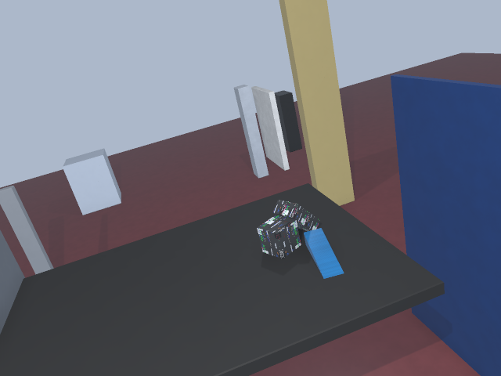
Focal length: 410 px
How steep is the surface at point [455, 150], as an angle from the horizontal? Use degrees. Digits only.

90

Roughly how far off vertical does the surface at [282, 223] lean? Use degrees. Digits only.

89

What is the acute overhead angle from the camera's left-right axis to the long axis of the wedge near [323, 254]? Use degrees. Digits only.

82

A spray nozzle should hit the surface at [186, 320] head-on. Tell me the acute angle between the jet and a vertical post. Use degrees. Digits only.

0

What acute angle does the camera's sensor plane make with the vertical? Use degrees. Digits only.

22

